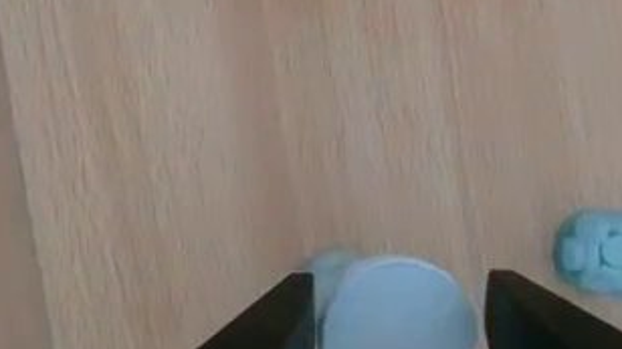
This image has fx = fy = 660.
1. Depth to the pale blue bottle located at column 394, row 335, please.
104 millimeters
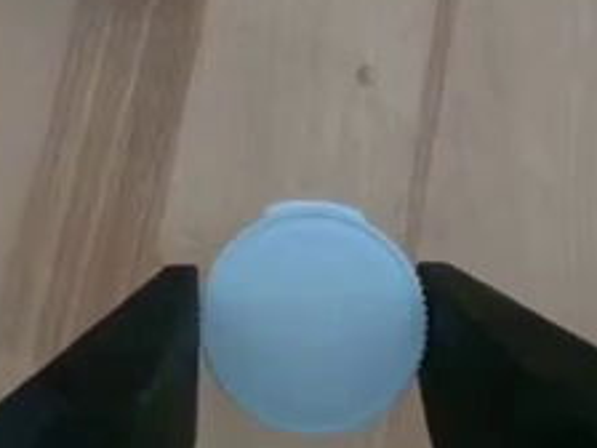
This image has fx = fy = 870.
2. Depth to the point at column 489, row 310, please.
92 millimeters
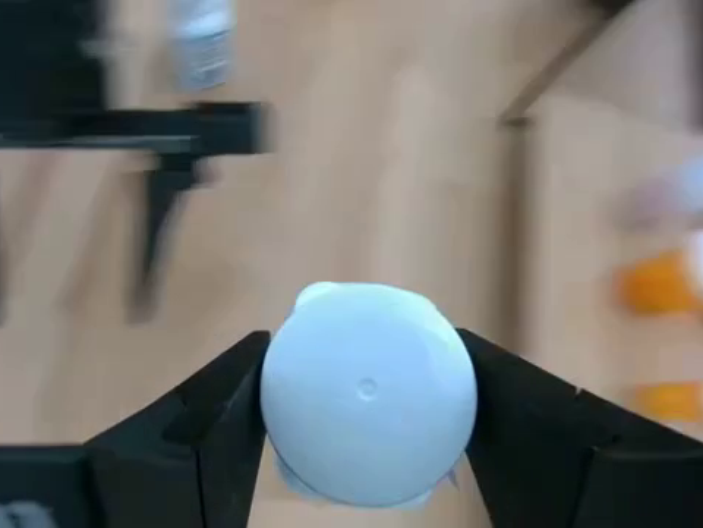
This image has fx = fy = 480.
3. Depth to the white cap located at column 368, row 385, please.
82 millimeters
